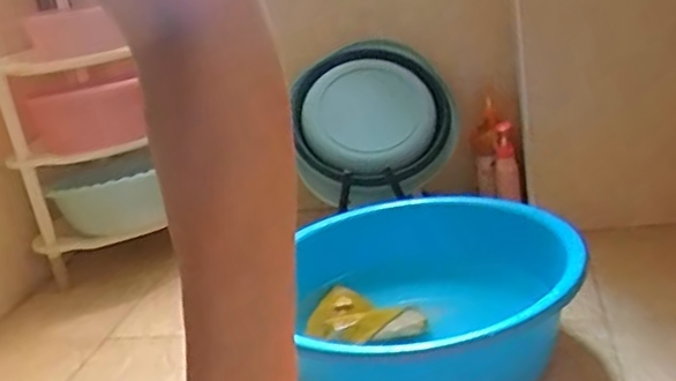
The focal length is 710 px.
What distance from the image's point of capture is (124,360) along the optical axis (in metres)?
1.273

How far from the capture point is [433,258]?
129.7 cm

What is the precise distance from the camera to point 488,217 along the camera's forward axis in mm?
1204

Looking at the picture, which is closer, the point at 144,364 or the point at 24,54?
the point at 144,364

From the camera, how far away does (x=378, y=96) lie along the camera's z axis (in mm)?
1550

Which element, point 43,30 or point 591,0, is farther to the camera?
point 43,30

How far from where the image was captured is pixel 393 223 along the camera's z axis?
1378 millimetres

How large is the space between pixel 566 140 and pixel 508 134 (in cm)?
13.0

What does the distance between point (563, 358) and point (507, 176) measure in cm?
47.6

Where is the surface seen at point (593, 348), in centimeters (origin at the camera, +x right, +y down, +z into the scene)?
(38.7, 23.9, 107.1)

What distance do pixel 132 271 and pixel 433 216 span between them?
2.135 ft

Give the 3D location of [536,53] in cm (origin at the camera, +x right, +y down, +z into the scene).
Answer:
(37.7, -25.9, 133.8)

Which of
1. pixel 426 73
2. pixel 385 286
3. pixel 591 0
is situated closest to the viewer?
pixel 591 0

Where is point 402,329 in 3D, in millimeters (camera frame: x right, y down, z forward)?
(99, 216, 1097)

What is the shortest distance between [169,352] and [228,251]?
1.016m

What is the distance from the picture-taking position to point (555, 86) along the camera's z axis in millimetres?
1337

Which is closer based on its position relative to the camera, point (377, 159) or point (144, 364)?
point (144, 364)

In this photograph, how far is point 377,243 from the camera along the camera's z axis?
54.85 inches

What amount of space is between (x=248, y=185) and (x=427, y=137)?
118.2cm

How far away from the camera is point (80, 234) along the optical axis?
153.7 cm

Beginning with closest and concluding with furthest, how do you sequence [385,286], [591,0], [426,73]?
[591,0] → [385,286] → [426,73]

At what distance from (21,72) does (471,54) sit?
0.998 metres

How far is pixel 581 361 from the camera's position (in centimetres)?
107.6
